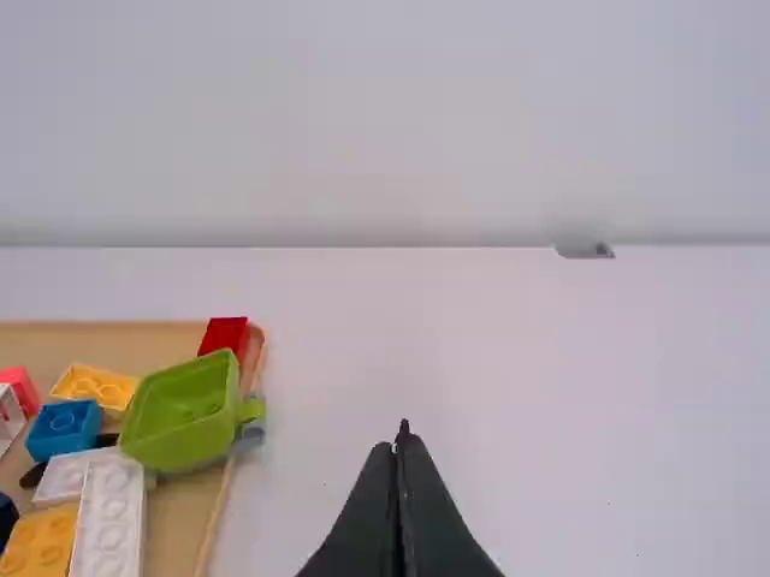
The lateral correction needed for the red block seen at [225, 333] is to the left.
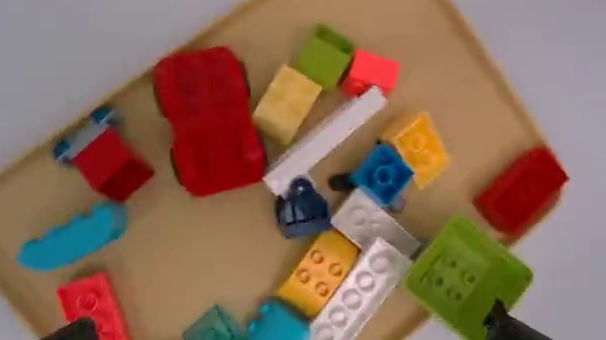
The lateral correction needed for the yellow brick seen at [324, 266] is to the right.
